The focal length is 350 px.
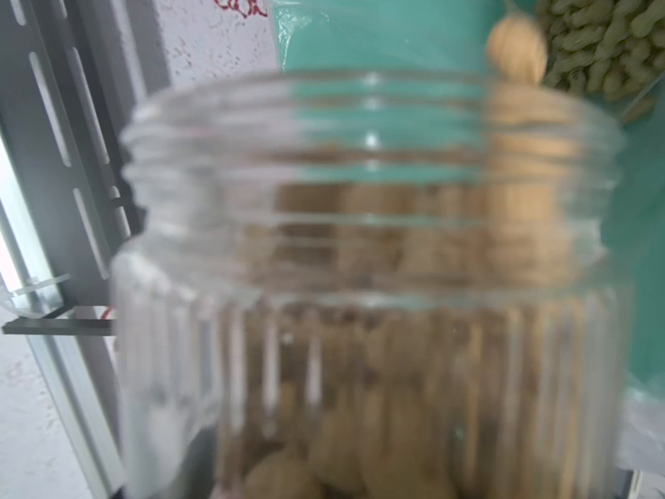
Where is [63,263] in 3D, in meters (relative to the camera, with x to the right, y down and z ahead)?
(-0.228, 0.010, 0.332)

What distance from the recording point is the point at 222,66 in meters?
0.386

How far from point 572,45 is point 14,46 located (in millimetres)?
374

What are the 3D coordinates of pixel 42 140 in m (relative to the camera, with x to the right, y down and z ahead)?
(-0.221, -0.080, 0.295)

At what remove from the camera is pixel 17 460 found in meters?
0.375

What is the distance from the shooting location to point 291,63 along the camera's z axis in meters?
0.193

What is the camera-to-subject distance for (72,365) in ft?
1.189

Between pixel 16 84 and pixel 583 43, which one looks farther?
pixel 16 84

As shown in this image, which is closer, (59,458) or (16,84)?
(16,84)

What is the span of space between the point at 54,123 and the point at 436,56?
285 mm

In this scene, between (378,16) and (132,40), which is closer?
(378,16)

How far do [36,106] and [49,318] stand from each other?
0.159 metres

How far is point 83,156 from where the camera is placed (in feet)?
0.961

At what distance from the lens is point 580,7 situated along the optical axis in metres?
0.174

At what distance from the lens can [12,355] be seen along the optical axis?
0.352 metres

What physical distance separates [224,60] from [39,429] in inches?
15.24

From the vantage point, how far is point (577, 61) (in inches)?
7.18
